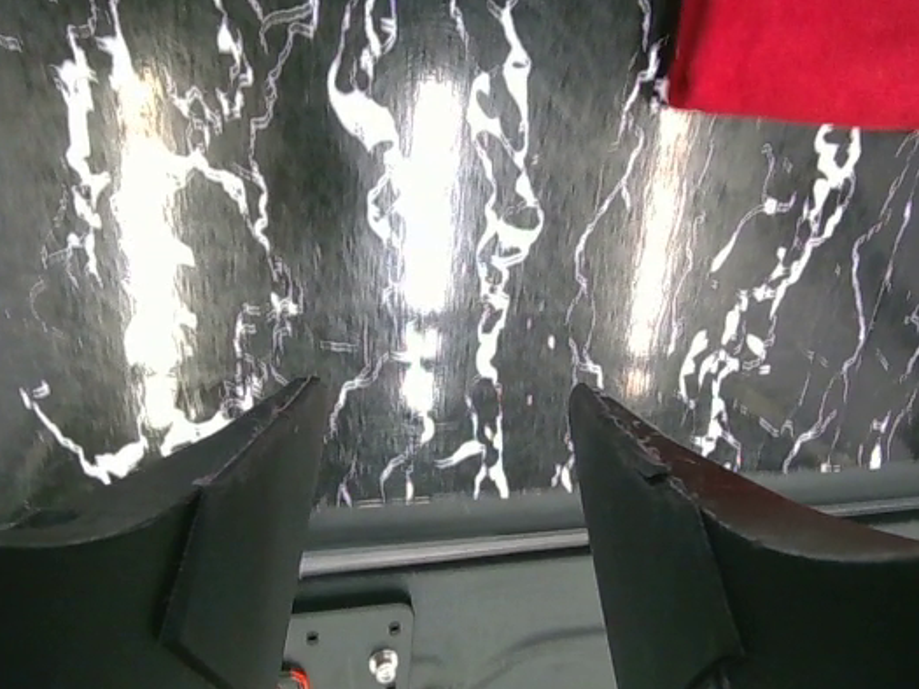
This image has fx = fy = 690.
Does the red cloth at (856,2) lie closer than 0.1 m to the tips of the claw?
no

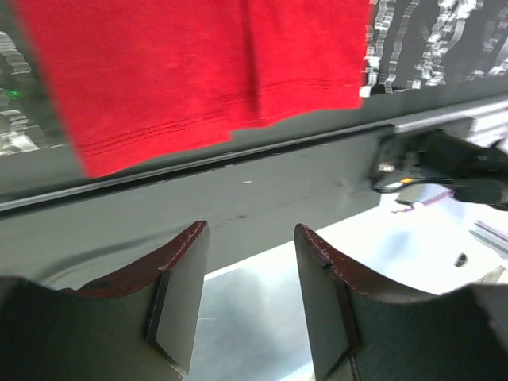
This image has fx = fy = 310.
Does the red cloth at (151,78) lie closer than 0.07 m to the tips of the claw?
no

